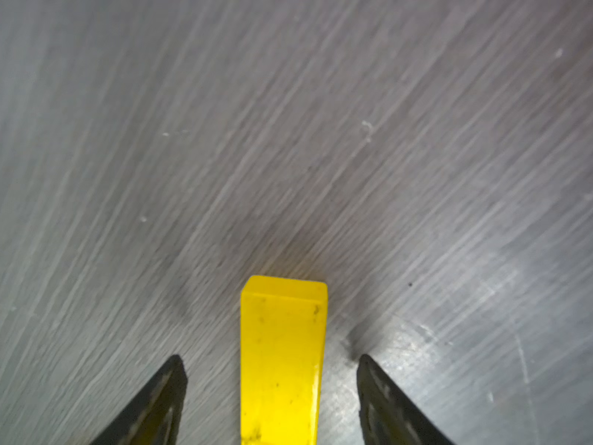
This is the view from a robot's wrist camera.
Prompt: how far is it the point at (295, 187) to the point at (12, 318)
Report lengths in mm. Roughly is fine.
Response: 170 millimeters

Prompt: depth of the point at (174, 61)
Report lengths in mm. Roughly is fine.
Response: 90 millimeters

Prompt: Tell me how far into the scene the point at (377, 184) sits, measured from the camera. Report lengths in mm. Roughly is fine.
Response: 90 millimeters

